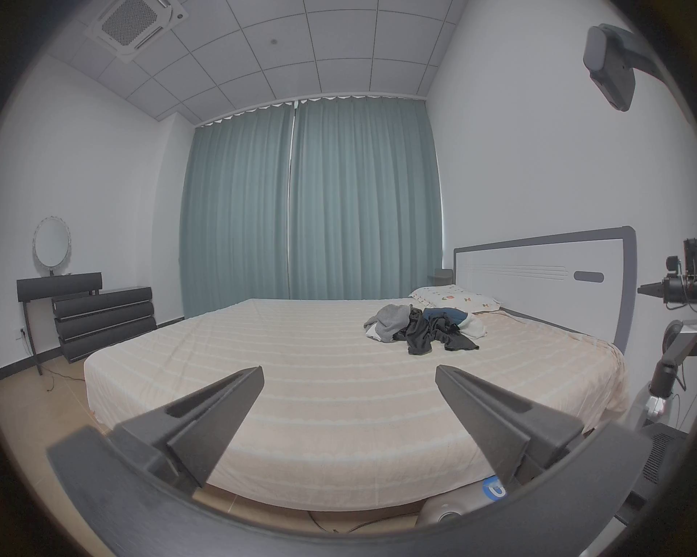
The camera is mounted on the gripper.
From where the camera stands, is the surface at [429, 375] or the surface at [259, 157] closer?
Answer: The surface at [429, 375]
How far does the surface at [459, 134] lie from the point of view of this shot?
Answer: 4.3 feet
Estimate the distance that separates the surface at [282, 310] and the surface at [259, 157].
Answer: 6.2 feet
Tell me if the surface at [338, 305] is beyond 9.4 feet from the camera.
Answer: No
